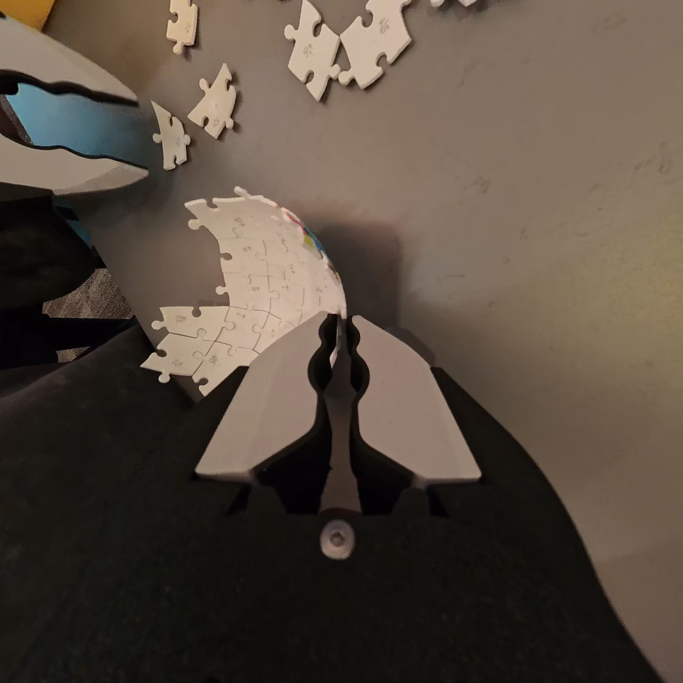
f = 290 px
Between the surface at (x=555, y=346) and the half-built ball near (x=266, y=292), the object deeper in the scene is the half-built ball near (x=266, y=292).
Measured from the camera, the surface at (x=365, y=351) is 10.1 cm away.
Along the camera's viewing axis, the surface at (x=599, y=312) is 12.1 cm out.
The picture puts the surface at (x=125, y=41) at a depth of 19.9 cm.
Of the surface at (x=410, y=445) and the surface at (x=577, y=328), nearest the camera position is the surface at (x=410, y=445).
Taking depth into account, the half-built ball near (x=266, y=292) and the surface at (x=365, y=351) are 10.9 cm apart.
As far as I can tell, the surface at (x=379, y=480) is 7.0 cm from the camera.
